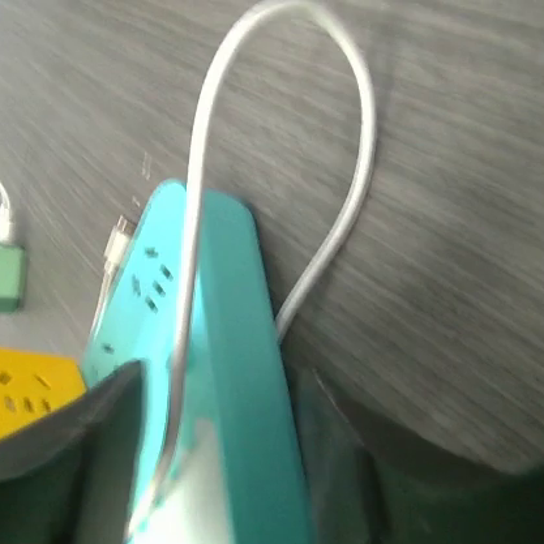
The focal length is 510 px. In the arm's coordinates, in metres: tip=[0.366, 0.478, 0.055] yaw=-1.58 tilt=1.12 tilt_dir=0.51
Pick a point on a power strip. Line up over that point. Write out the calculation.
Power strip: pixel (223, 542)
Going straight down, the gripper lands at: (220, 374)
Offset right in the picture: about 0.011 m
Offset up in the picture: about -0.043 m
Picture right, in the arm's axes = (cos(yaw), sin(yaw)) = (cos(-1.58), sin(-1.58)) = (-0.009, -1.000)
Picture up, in the arm's axes = (-sin(yaw), cos(yaw)) = (1.000, -0.009)
Move = offset right * picture right + offset up * picture up = 0.011 * (-0.009, -1.000) + (-0.043) * (1.000, -0.009) = (-0.043, -0.011) m
New position = tip + move = (0.366, 0.478) + (-0.043, -0.011) = (0.323, 0.467) m
Distance to move = sqrt((-0.043)^2 + (-0.011)^2) = 0.044 m
Lined up before moving (within 0.02 m)? 0.044 >= 0.02, so no
